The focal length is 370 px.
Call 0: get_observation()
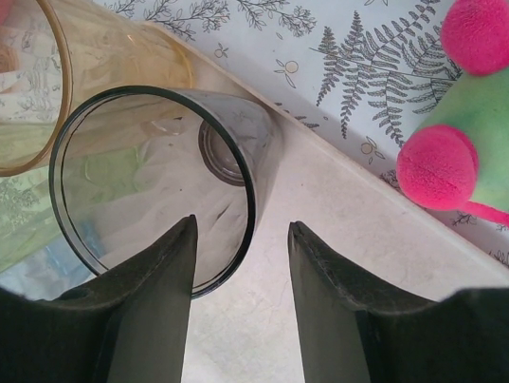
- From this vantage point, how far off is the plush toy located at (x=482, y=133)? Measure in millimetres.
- 175 mm
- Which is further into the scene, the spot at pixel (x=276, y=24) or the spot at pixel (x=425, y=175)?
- The spot at pixel (x=276, y=24)
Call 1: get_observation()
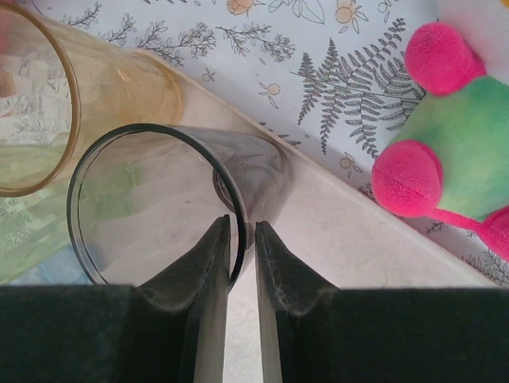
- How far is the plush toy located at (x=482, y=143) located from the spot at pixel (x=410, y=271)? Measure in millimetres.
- 117 mm
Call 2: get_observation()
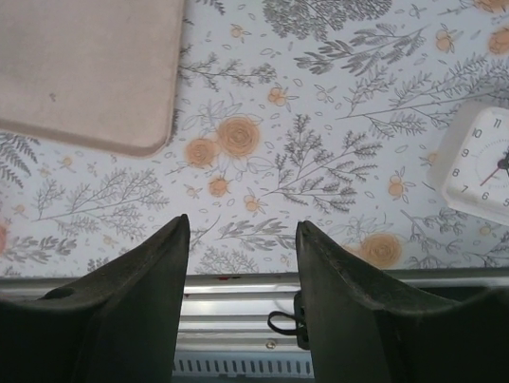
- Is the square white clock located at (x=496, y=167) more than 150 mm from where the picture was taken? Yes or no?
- Yes
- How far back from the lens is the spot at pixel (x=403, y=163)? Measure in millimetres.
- 345 mm
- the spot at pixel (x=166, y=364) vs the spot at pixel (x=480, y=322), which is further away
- The spot at pixel (x=166, y=364)
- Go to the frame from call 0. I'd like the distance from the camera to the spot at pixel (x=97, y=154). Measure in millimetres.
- 162 mm
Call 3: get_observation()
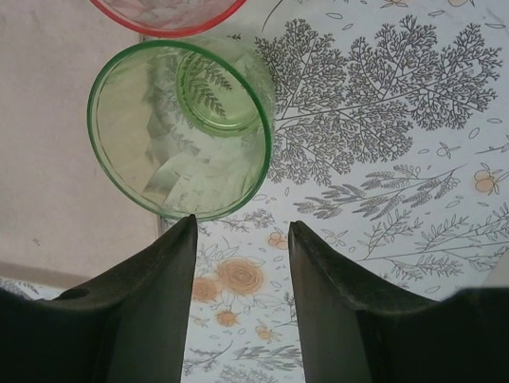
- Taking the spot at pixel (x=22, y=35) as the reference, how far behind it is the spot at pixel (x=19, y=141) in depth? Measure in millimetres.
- 44 mm
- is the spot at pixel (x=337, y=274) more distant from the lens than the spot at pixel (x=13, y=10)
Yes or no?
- No
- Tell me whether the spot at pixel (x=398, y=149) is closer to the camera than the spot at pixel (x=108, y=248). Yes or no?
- Yes
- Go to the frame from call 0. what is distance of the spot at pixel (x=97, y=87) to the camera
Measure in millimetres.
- 150 mm
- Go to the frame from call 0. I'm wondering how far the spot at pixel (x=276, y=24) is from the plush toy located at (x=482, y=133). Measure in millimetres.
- 140 mm
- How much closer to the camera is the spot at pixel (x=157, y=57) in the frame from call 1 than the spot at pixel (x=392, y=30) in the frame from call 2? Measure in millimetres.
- 41 mm
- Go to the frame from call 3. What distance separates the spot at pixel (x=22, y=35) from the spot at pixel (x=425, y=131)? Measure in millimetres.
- 266 mm
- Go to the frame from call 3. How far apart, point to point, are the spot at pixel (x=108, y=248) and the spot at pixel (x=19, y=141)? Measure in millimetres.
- 112 mm
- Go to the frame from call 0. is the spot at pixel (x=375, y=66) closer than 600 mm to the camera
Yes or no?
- Yes
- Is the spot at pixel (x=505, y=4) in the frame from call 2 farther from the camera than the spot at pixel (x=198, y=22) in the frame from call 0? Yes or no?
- Yes
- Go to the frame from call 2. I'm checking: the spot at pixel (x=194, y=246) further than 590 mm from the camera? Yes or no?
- No
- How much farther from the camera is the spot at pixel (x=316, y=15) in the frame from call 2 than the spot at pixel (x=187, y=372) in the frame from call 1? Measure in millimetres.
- 249 mm
